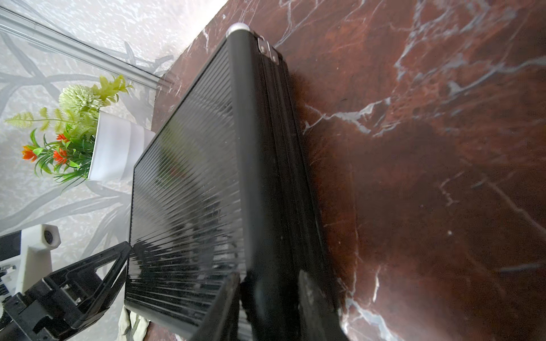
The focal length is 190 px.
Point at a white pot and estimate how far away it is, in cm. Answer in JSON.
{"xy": [122, 141], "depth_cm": 35.4}
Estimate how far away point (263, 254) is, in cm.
9.5
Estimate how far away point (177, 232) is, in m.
0.173
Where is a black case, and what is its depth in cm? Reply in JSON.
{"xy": [224, 212], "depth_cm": 12.3}
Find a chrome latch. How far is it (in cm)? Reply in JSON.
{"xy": [268, 51], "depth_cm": 15.2}
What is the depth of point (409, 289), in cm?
10.3
